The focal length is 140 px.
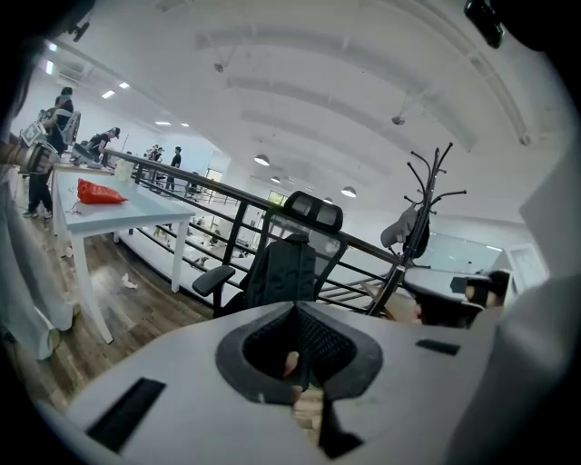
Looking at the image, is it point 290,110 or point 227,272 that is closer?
point 227,272

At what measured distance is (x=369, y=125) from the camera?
250.9cm

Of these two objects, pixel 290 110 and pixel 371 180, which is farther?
pixel 371 180

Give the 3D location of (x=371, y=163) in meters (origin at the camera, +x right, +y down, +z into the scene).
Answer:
(2.578, -2.238, 3.796)

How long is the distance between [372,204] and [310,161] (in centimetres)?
274.4

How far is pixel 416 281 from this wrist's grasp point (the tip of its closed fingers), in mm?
140

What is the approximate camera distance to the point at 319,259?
2.633 feet

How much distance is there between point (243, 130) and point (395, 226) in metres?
5.193

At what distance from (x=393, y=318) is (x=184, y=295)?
5.183 feet

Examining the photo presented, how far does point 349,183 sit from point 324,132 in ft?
6.866

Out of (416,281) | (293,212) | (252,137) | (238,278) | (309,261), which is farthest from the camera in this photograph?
(252,137)

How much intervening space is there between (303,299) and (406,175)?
16.009 feet

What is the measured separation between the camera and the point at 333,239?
808 mm

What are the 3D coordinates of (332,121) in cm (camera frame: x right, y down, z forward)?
(104.3, -286.9, 286.4)

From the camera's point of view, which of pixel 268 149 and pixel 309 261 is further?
pixel 268 149

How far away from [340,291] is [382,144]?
3.826 m

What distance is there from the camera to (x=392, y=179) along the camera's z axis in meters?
3.783

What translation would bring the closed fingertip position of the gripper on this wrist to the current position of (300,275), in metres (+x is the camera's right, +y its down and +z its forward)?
(0.026, 0.124, 0.445)

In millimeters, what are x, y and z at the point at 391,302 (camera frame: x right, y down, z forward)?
(667, 468, 740)

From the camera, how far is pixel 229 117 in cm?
325.1

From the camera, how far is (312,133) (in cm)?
354.8

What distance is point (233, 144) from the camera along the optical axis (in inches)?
179.65

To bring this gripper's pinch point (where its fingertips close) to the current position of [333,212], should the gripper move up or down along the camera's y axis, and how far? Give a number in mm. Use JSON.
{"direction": "up", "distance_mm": 174}

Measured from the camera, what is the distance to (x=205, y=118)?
126.30 inches

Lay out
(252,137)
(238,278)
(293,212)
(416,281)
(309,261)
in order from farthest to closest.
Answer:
(252,137), (238,278), (293,212), (309,261), (416,281)

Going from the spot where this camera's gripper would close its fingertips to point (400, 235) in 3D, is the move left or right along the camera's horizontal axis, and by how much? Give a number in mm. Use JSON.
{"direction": "right", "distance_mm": 578}

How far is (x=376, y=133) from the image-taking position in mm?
2638
